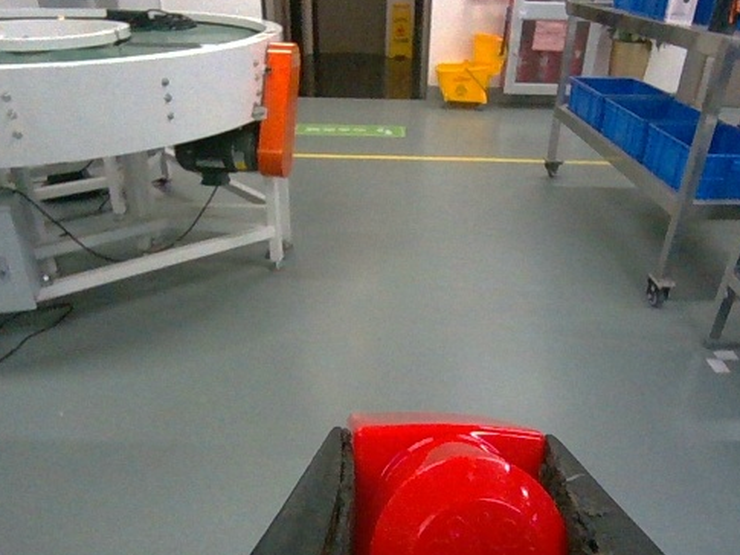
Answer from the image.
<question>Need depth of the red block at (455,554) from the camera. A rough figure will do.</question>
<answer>around 7 centimetres</answer>
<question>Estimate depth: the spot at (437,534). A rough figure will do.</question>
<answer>around 7 centimetres</answer>
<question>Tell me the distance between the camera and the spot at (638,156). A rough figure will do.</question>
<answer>around 246 centimetres</answer>
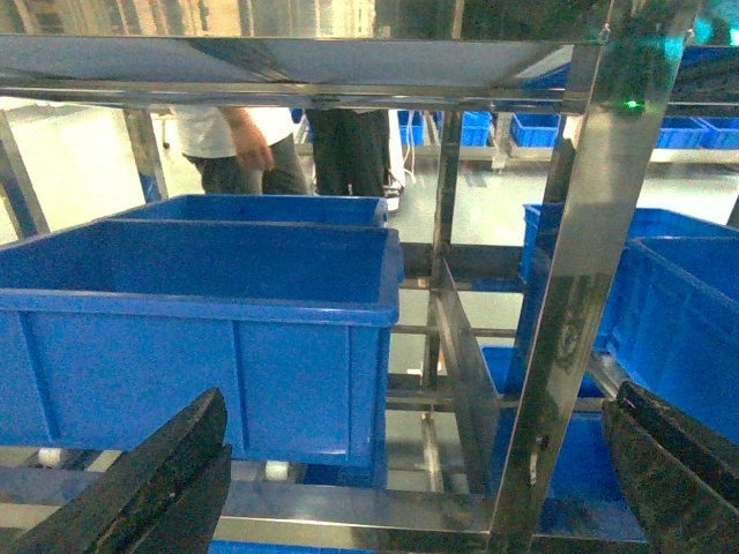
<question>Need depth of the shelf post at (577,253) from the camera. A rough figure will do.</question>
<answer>around 26 centimetres</answer>
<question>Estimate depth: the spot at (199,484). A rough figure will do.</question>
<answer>around 8 centimetres</answer>
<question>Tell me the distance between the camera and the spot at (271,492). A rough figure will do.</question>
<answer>around 43 centimetres</answer>
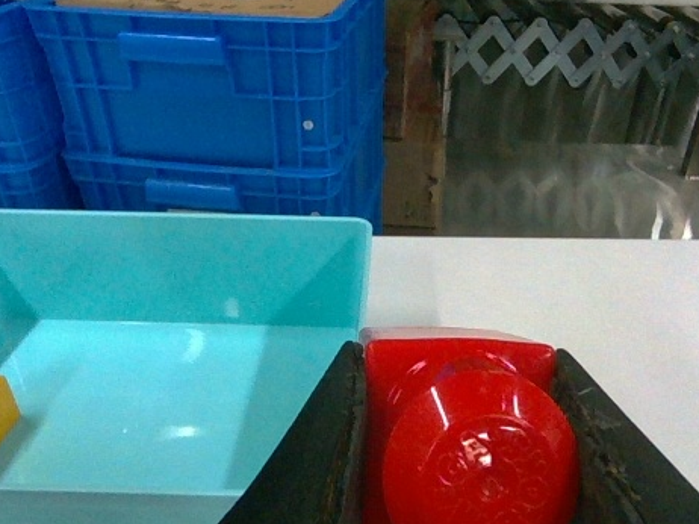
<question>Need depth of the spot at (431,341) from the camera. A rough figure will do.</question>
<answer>around 9 centimetres</answer>
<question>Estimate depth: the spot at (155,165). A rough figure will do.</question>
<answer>around 67 centimetres</answer>
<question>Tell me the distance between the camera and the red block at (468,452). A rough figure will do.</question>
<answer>around 7 centimetres</answer>
